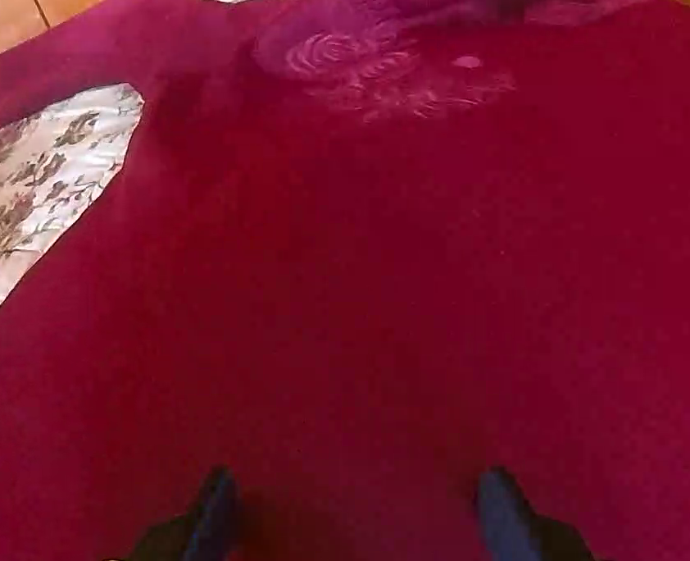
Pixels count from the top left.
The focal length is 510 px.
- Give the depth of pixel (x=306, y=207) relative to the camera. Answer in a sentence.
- Seen from the camera, pixel (x=306, y=207) lies at a depth of 0.182 m.
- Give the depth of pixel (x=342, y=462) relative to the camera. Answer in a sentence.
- Seen from the camera, pixel (x=342, y=462) lies at a depth of 0.118 m.
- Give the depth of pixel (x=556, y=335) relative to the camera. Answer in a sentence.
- Seen from the camera, pixel (x=556, y=335) lies at a depth of 0.131 m.
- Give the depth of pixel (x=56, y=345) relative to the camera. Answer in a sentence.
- Seen from the camera, pixel (x=56, y=345) lies at a depth of 0.159 m.
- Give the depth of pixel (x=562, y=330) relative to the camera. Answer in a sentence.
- Seen from the camera, pixel (x=562, y=330) lies at a depth of 0.132 m.
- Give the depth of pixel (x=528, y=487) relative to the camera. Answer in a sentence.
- Seen from the camera, pixel (x=528, y=487) lies at a depth of 0.105 m.
